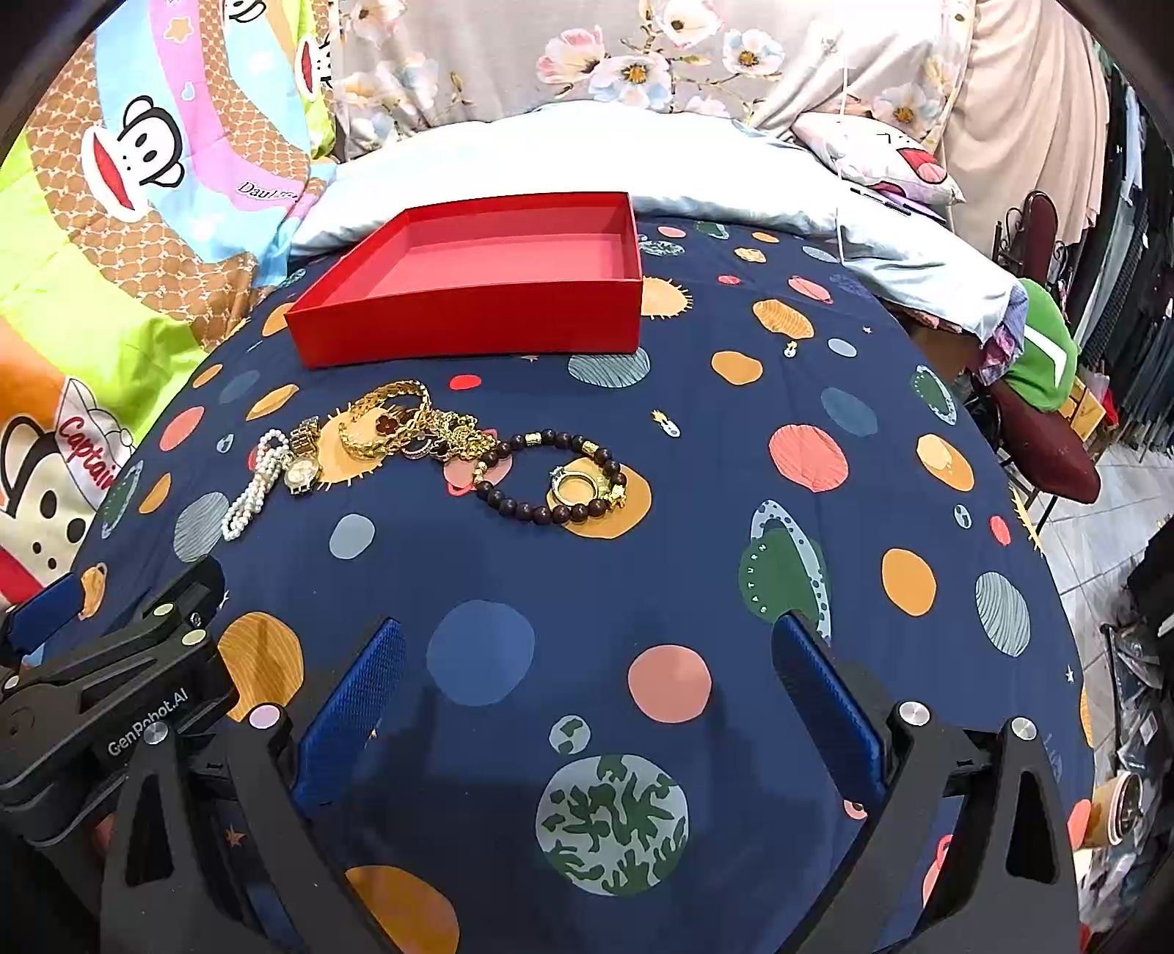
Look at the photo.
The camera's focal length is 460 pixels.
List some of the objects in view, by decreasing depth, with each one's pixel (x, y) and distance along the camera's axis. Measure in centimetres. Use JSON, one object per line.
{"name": "red box", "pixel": [530, 274], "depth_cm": 35.4}
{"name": "gold bracelet", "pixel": [398, 428], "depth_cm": 23.3}
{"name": "white pearl bracelet", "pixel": [274, 453], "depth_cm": 21.2}
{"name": "gold wristwatch", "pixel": [301, 472], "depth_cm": 21.0}

